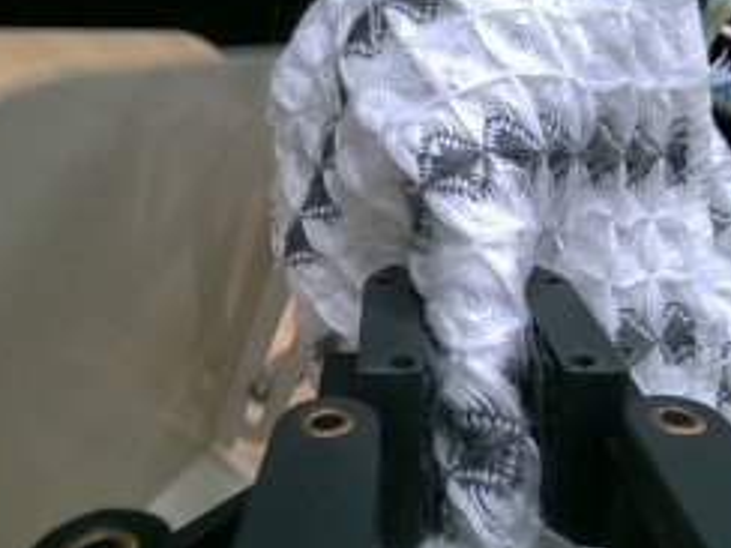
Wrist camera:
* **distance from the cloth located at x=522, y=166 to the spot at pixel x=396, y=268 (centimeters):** 2.4
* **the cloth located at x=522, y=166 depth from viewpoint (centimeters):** 9.0
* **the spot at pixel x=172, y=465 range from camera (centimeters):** 24.5
